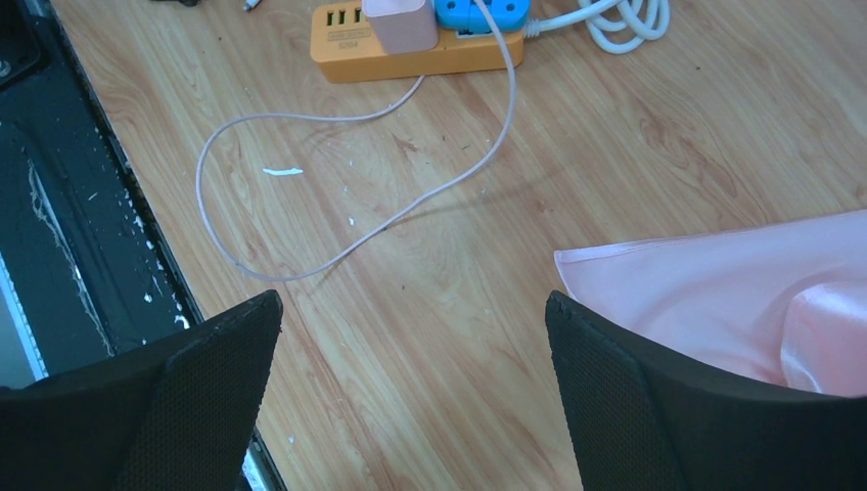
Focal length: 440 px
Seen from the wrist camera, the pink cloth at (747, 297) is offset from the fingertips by 22 centimeters to the right.
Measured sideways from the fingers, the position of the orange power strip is 5 centimeters to the left.
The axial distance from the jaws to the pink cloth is 8 centimeters.
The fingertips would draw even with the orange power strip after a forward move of 23 centimeters.
